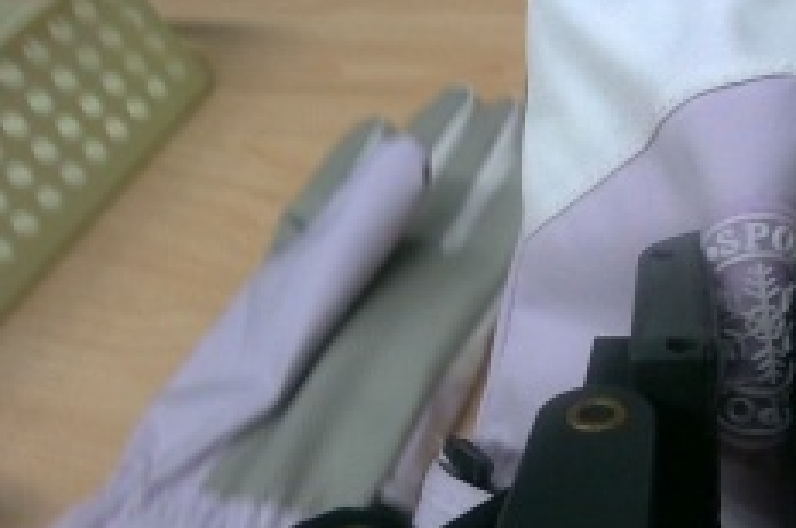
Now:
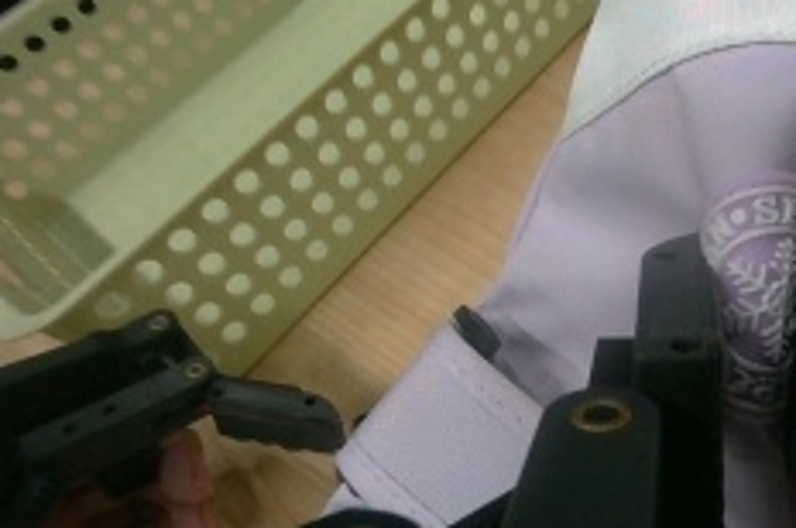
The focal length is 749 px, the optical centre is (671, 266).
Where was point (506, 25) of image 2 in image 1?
[85, 109]
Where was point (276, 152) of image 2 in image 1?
out of view
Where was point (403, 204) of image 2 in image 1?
out of view
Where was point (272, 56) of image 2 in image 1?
out of view
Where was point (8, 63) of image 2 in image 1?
out of view
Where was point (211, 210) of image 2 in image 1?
out of view
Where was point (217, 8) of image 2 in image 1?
out of view
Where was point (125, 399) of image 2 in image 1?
out of view
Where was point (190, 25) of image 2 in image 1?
out of view
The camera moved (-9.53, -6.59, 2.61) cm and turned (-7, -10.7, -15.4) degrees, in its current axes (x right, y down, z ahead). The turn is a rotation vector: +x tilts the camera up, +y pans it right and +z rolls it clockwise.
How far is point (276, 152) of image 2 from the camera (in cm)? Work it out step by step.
Same point in image 1: out of view, so can't triangulate
Estimated depth ≈ 27.8 cm
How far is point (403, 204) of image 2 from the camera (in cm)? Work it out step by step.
Same point in image 1: out of view, so can't triangulate
Estimated depth ≈ 34.0 cm
